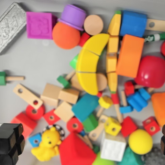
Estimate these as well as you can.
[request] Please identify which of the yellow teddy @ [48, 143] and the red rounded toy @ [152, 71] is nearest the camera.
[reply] The red rounded toy, by the look of it.
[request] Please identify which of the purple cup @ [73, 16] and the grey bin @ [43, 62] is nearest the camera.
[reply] The purple cup, by the look of it.
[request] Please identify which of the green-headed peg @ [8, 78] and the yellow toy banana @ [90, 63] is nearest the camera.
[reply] The yellow toy banana, by the look of it.
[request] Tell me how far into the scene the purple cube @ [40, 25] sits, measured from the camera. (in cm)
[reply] Looks like 38.5cm.
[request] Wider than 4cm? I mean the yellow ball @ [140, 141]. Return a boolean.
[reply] true
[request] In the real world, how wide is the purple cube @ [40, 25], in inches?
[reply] About 2.3in across.
